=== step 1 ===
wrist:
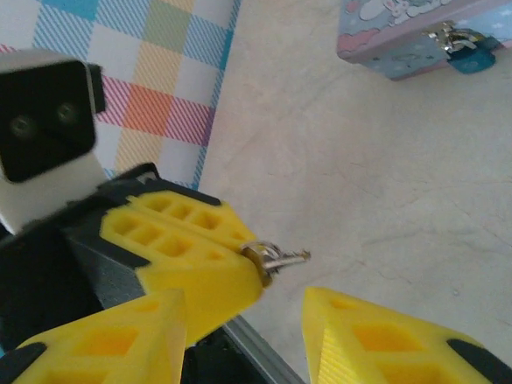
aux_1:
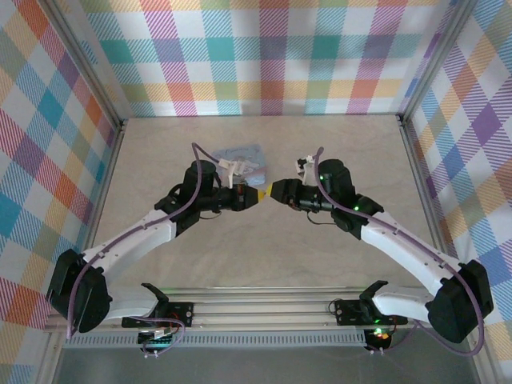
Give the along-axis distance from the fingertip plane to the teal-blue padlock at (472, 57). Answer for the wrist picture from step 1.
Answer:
About 207 millimetres
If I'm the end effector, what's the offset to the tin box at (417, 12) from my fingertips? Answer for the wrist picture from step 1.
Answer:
Right 129 millimetres / up 69 millimetres / forward 210 millimetres
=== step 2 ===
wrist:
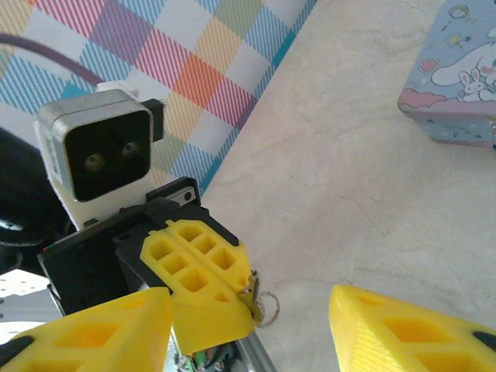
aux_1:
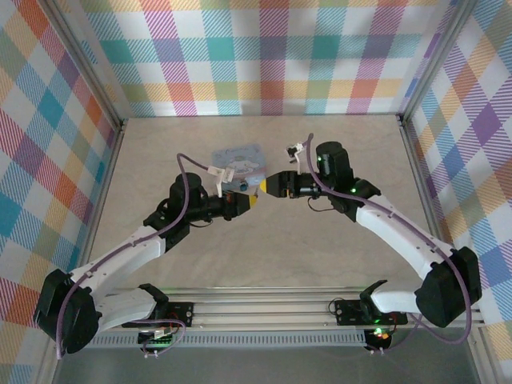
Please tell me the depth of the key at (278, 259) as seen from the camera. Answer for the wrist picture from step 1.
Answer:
About 114 millimetres
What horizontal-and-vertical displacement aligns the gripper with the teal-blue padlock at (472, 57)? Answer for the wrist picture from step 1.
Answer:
Right 177 millimetres / up 39 millimetres
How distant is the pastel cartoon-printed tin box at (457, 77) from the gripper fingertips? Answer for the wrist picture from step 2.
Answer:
About 285 millimetres
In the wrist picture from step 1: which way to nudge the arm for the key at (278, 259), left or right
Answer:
Right
